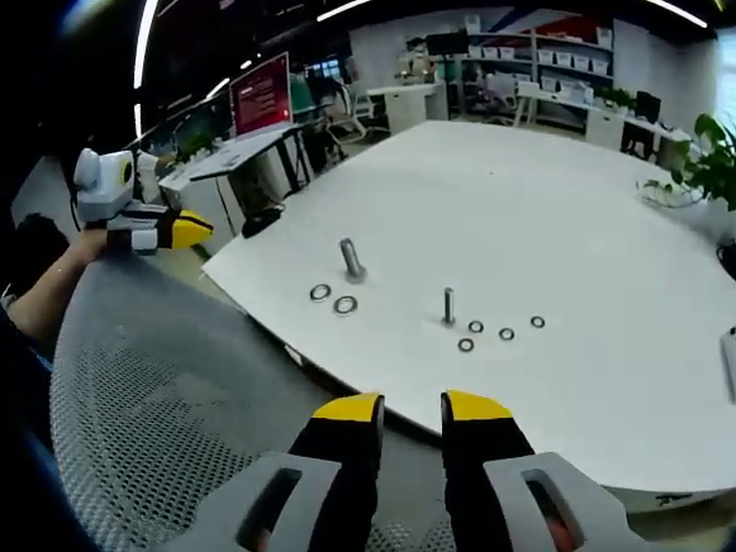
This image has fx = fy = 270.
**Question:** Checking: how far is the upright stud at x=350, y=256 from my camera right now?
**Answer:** approx. 38.8 cm

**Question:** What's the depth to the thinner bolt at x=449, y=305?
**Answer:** approx. 29.9 cm

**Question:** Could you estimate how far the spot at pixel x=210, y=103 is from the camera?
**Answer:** approx. 356.5 cm

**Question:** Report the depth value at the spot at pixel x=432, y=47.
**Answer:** approx. 291.5 cm

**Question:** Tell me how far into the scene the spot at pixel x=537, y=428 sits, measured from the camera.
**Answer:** approx. 19.7 cm

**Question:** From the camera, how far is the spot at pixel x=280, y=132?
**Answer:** approx. 69.4 cm

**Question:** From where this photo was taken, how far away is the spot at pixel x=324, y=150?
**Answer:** approx. 267.7 cm

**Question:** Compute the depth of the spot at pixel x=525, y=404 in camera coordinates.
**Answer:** approx. 22.0 cm

